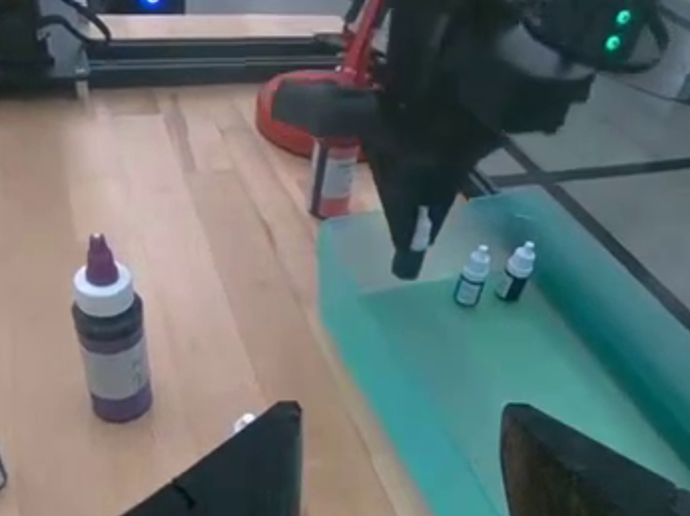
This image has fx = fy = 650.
Judging by the photo, is the small whitish bottle at (475,269) more to the left or more to the right than the translucent teal tray at (583,349)? left
quick one: does the small whitish bottle at (475,269) move right or left to get to the purple bottle at (108,307)? left
Is the purple bottle at (108,307) less than 60 millimeters in width? yep
